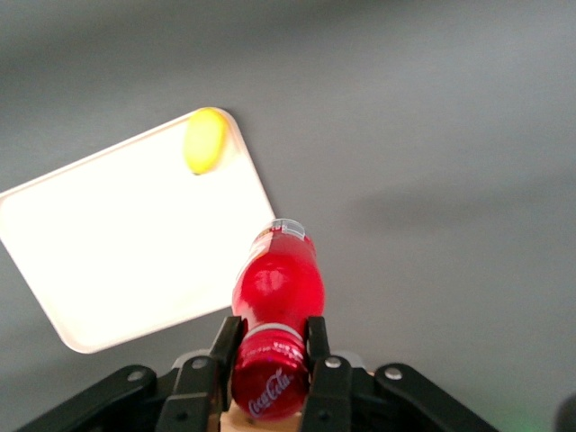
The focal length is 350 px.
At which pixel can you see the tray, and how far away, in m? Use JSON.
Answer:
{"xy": [117, 252], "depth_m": 0.490}

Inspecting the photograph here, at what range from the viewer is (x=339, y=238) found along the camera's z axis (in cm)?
48.0

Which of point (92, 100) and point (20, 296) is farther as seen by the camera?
point (20, 296)

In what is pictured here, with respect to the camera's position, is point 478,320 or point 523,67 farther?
point 478,320

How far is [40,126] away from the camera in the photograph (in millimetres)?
458

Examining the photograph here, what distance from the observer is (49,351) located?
52.9 cm

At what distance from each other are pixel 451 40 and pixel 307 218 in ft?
0.938

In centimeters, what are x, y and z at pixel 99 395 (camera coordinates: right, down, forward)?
(-5.3, 5.0, 9.5)

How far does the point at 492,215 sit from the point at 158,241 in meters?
0.461

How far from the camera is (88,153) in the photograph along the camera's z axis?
464 mm

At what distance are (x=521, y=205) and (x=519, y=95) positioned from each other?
0.143 meters

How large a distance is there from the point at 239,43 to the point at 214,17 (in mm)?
43

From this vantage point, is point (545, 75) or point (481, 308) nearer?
point (545, 75)

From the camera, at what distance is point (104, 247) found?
19.25 inches

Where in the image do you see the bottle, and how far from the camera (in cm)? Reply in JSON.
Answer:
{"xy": [276, 288], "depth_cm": 16.2}

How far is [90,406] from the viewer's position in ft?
0.298

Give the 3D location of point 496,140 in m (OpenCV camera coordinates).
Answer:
(0.266, -0.099, 0.448)

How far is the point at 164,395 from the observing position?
10.0 centimetres

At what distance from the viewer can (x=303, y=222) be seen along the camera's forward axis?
0.476m
